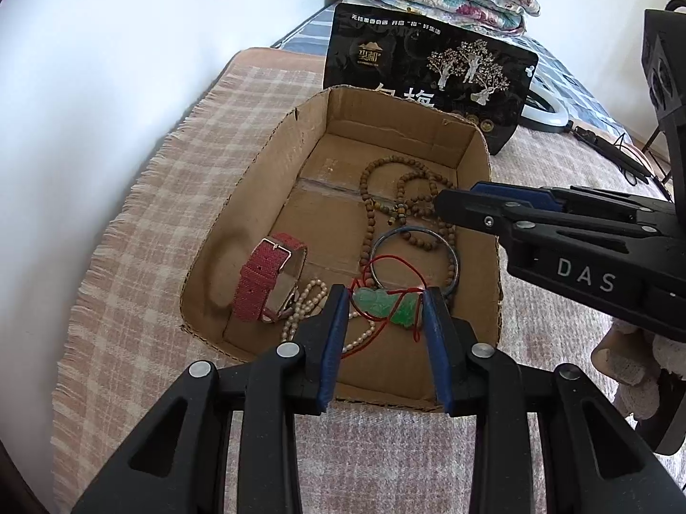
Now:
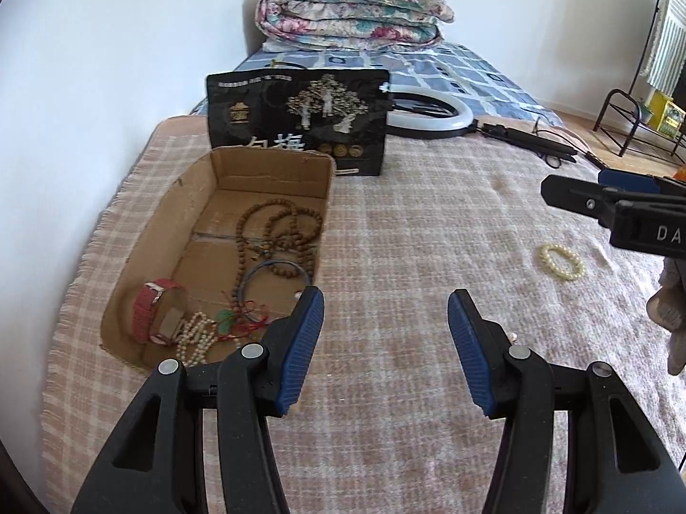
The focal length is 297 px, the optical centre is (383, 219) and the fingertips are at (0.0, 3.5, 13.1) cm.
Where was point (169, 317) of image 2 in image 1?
[280, 285]
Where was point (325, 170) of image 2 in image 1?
[467, 139]
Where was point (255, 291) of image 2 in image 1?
[386, 261]
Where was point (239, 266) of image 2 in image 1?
[368, 228]
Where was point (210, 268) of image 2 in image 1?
[326, 226]
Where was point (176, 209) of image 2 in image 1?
[286, 146]
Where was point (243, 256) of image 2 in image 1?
[372, 216]
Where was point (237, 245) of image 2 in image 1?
[363, 202]
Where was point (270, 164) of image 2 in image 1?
[401, 117]
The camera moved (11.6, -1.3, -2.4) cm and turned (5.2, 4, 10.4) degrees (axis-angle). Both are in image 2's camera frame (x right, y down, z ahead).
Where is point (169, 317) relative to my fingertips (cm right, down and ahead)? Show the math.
Match in image 1: (280, 285)
Lens distortion: too large to triangulate
Depth ~ 20.3 cm
Right of the camera ~ -19.1 cm
Down from the camera ~ 8.8 cm
From the fingertips = (right, down, depth) - fingertips = (-19.1, 8.8, 20.3) - (0.0, 3.5, 13.1) = (-19.1, 5.3, 7.2) cm
If I closed now, would that point be between the fingertips? no
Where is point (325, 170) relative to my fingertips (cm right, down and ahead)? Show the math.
Match in image 1: (467, 139)
Lens distortion: small
With the camera's turn undone = (467, 139) rotated by (-5.2, -4, -10.4) degrees = (431, 157)
Disparity in x = 431 - 325 = 106 px
Pixels from centre = 431 - 383 = 48 px
Depth = (focal length * move right - pixels from centre * move ahead) / disparity = (297 * 11.6 - 48 * (-2.4)) / 106 = (3445.2 - (-115.2)) / 106 = 3560.4 / 106 = 33.6 cm
Right of the camera ~ -6.7 cm
Down from the camera ~ -5.7 cm
From the fingertips = (right, down, depth) - fingertips = (-6.7, -5.7, 33.6) - (0.0, 3.5, 13.1) = (-6.7, -9.2, 20.5) cm
If I closed now, would that point be between the fingertips? no
